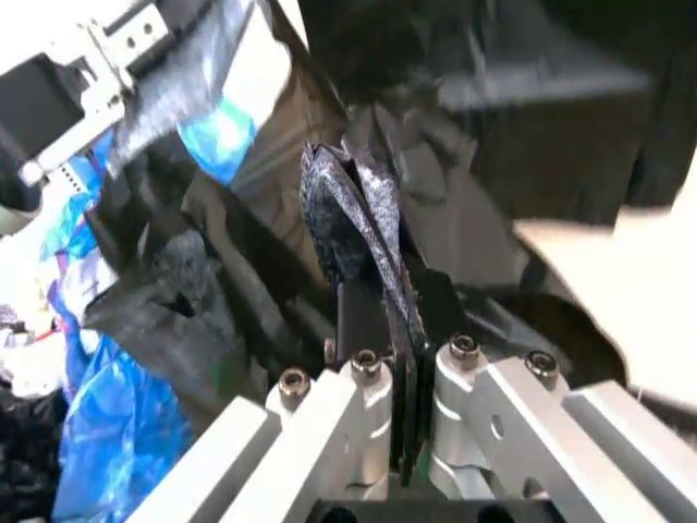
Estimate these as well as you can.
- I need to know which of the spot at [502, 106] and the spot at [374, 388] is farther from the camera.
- The spot at [502, 106].
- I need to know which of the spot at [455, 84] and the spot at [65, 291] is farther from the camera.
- The spot at [65, 291].
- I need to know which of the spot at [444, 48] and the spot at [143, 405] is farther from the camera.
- The spot at [143, 405].
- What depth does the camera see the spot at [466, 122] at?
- 37.1 cm.
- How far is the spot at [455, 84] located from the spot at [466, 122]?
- 3.3 cm.
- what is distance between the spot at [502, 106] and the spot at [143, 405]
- 66.2 cm.
